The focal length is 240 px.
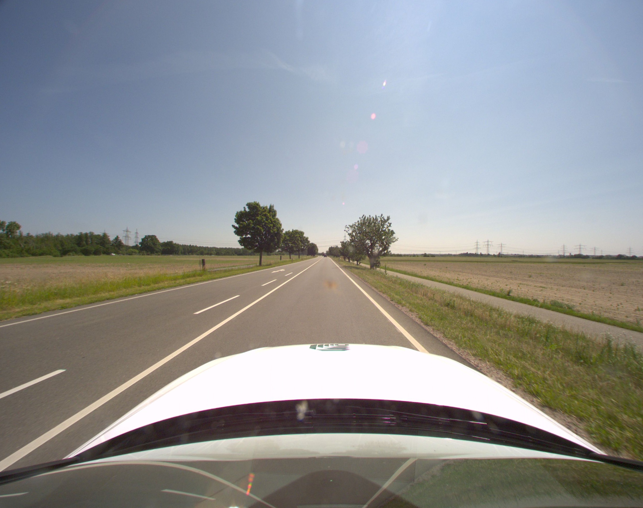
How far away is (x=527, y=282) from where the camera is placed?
24.2 meters

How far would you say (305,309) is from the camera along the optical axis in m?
6.71

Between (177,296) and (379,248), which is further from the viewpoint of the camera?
(379,248)

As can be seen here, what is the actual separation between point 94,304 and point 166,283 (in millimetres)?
5785

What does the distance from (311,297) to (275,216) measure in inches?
1229

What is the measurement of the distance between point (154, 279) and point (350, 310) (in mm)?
12343

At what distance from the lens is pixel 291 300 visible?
8.13 metres

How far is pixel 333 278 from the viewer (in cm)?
1514

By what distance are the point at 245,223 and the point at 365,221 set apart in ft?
54.0

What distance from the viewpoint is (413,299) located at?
26.7 ft

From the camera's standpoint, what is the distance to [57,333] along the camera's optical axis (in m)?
4.92

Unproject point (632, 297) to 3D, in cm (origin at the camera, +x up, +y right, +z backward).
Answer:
(-285, 1989, -1563)

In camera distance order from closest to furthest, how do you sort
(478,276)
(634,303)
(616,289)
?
1. (634,303)
2. (616,289)
3. (478,276)

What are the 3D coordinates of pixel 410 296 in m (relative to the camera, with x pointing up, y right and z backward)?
(-1.58, 3.11, -8.80)

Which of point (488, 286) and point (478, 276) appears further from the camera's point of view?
point (478, 276)

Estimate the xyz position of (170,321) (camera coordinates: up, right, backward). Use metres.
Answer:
(-1.62, -3.69, -5.71)

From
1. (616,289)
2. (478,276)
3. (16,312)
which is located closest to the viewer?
(16,312)

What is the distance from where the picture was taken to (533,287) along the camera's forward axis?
2006 centimetres

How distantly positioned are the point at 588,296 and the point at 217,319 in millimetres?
22283

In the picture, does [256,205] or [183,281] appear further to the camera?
[256,205]

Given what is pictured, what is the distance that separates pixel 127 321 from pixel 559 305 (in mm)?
18898

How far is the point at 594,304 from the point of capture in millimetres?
13261

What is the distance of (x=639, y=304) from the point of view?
13.1 m
